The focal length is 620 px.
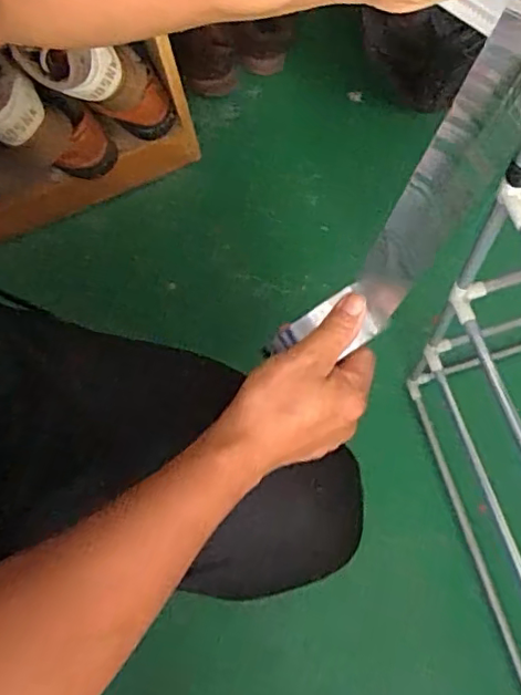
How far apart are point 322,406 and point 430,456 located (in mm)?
442

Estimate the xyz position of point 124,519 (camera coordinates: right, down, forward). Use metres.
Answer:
(-0.074, 0.091, 0.369)

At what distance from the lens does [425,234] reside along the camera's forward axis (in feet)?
1.171

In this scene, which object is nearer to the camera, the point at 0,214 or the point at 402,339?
the point at 402,339

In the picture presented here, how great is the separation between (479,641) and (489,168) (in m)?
0.632

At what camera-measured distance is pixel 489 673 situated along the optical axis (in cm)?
74.1

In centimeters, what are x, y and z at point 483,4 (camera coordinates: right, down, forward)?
(14.7, -22.4, 37.0)

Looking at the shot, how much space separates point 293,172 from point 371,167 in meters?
0.123

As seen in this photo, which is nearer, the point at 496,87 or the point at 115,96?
the point at 496,87

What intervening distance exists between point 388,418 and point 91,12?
0.636m

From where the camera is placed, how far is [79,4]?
30.8cm

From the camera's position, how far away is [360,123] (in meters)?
0.958

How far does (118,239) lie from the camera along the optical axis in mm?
947

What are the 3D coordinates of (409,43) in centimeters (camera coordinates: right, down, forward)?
(21.3, -43.3, 82.1)

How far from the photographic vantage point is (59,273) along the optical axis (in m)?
0.916

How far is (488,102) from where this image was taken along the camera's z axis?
26.0cm

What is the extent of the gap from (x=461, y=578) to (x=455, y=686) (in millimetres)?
105

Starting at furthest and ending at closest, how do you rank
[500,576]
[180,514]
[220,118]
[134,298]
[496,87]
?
[220,118] → [134,298] → [500,576] → [180,514] → [496,87]

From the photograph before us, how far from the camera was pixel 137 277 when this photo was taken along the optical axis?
2.988ft

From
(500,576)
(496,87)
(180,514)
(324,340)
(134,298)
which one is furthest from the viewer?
(134,298)

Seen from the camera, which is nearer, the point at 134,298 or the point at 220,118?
the point at 134,298

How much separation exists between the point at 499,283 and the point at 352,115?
590 mm

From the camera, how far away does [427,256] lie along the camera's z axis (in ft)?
1.214
